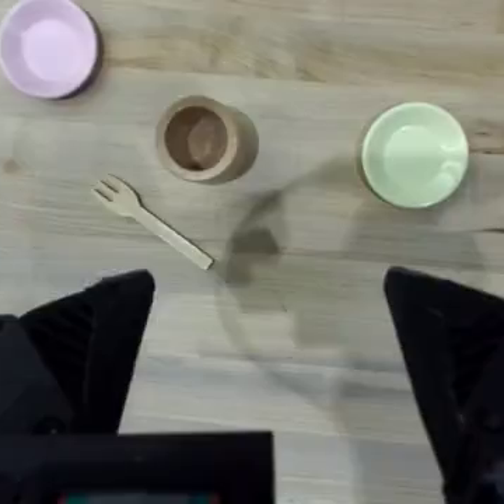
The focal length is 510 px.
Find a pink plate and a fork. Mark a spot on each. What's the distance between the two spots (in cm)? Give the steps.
Pink plate: at (51, 46), depth: about 40.2 cm
Fork: at (150, 226), depth: about 41.4 cm
Gap across the image: about 16.0 cm
Depth gap = 41.4 - 40.2 = 1.2 cm
Total distance = sqrt(gap across the image^2 + depth gap^2) = sqrt(16.0^2 + 1.2^2) = 16.0 cm
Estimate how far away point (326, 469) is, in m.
0.42
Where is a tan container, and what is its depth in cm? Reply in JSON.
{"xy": [200, 139], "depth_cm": 39.6}
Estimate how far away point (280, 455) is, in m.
0.42
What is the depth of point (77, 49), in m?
0.40
